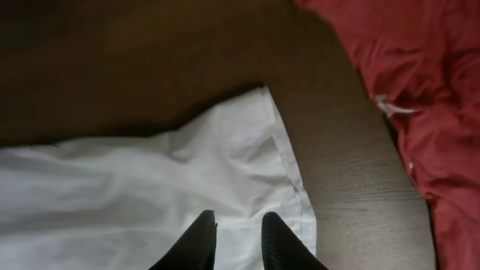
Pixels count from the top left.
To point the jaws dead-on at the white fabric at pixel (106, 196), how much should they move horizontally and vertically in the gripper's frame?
The gripper should go 17.0cm left and 13.0cm down.
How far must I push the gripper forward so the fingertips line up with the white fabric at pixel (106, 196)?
Something like 17.6cm.
